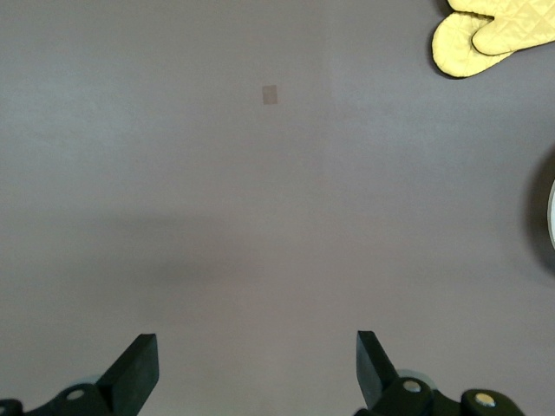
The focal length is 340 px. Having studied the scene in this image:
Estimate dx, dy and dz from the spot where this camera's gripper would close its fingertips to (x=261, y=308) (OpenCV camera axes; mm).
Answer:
(-24, 112, 444)

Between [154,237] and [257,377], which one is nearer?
[154,237]

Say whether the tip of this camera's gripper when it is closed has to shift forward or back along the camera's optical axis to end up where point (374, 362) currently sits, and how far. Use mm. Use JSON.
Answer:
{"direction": "back", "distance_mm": 44}

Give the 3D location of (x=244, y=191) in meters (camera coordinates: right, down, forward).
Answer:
(-0.062, -0.034, 0.576)

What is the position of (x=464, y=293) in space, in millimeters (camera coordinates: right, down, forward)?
(331, 147, 600)

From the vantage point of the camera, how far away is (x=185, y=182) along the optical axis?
57.4 centimetres

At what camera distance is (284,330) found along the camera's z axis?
24.19 inches

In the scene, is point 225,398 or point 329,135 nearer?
point 329,135

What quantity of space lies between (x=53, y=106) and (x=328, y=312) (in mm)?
592

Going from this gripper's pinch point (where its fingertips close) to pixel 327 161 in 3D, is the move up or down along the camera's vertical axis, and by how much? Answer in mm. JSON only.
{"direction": "up", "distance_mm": 147}

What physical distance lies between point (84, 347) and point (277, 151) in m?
0.51

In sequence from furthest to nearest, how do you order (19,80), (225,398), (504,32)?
1. (225,398)
2. (19,80)
3. (504,32)

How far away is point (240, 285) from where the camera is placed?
0.60m

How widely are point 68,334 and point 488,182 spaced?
801mm

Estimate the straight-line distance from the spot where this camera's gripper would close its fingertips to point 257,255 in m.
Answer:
0.43

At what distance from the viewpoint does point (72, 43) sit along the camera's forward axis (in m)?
0.54

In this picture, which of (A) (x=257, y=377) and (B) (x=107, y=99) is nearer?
(B) (x=107, y=99)

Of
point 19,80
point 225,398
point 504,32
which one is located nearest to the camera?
point 504,32

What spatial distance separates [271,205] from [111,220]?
283mm

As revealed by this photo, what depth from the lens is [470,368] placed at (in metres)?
0.62

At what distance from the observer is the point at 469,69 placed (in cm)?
52.5

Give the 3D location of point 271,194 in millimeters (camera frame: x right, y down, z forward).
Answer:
(-14, -29, 575)

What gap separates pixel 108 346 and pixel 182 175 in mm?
353

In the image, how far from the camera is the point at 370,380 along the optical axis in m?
0.12

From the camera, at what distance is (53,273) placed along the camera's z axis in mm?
602

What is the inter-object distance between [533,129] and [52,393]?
991 mm

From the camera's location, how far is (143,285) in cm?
60.4
